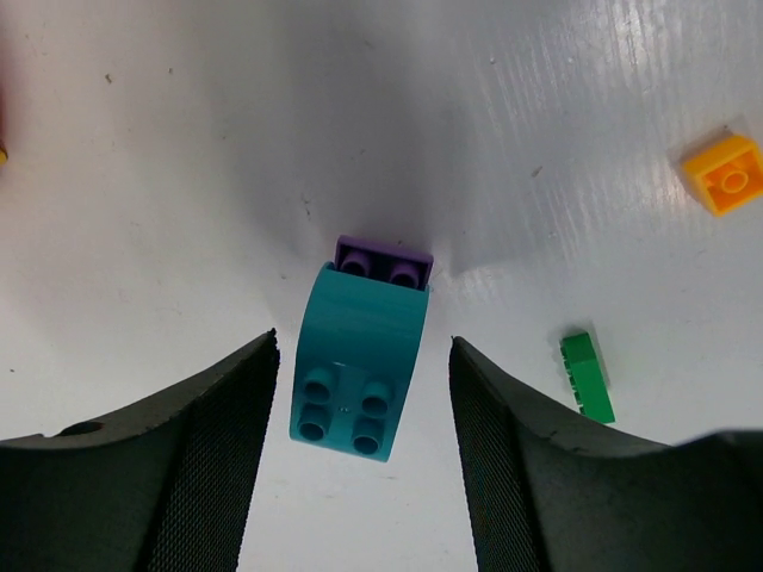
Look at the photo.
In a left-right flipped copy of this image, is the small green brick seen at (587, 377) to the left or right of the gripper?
Left.

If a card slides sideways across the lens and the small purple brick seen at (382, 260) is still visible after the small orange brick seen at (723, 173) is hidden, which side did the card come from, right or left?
Right.

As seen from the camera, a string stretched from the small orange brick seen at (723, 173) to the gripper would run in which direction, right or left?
Left.

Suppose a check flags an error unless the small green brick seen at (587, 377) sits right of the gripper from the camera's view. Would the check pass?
Yes.

